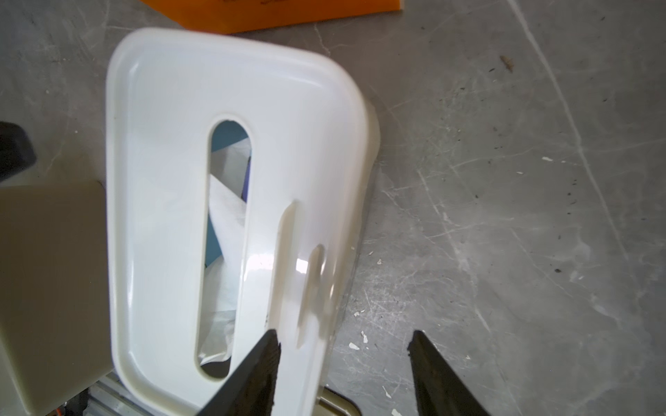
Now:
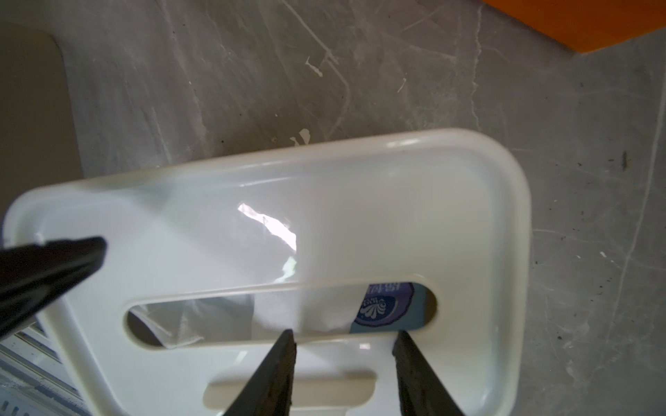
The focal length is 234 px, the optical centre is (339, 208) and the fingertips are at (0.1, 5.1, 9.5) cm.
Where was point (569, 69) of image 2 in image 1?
[405, 23]
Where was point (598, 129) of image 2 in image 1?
[461, 51]
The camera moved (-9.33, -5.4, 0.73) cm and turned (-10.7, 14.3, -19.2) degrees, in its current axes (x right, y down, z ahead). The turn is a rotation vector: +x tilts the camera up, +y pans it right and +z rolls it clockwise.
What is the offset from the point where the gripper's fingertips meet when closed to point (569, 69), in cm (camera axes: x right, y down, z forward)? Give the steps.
Same point in image 1: (405, 23)
Lens distortion: small
Without the rotation = (405, 23) rotated by (10.7, -14.3, 19.2) degrees = (421, -14)
Parallax in x = 421 - 569 = -148 px
Pixels from centre = 421 - 339 = 82 px
Depth = (focal length * move right - pixels from centre * move ahead) / parallax = (234 * (-9.33) - 82 * 0.73) / (-148) = (-2183.22 - 59.86) / (-148) = -2243.08 / (-148) = 15.2 cm
Right of the camera ~ 14.9 cm
Down from the camera ~ -8.5 cm
From the fingertips = (right, down, depth) - fingertips = (14.9, -8.5, 15.2) - (0.1, 5.1, 9.5) = (14.8, -13.6, 5.7) cm
Between the fingers? no
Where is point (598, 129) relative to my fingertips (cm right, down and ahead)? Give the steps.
Same point in image 1: (461, 51)
Lens distortion: small
Without the rotation = (461, 51) rotated by (10.7, -14.3, 19.2) degrees = (456, 47)
Parallax in x = 456 - 598 = -142 px
Pixels from centre = 456 - 339 = 117 px
Depth = (focal length * move right - pixels from centre * move ahead) / parallax = (234 * (-9.33) - 117 * 0.73) / (-142) = (-2183.22 - 85.41) / (-142) = -2268.63 / (-142) = 16.0 cm
Right of the camera ~ 17.8 cm
Down from the camera ~ -5.1 cm
From the fingertips = (right, down, depth) - fingertips = (17.8, -5.1, 16.0) - (0.1, 5.1, 9.5) = (17.7, -10.2, 6.5) cm
Between the fingers? no
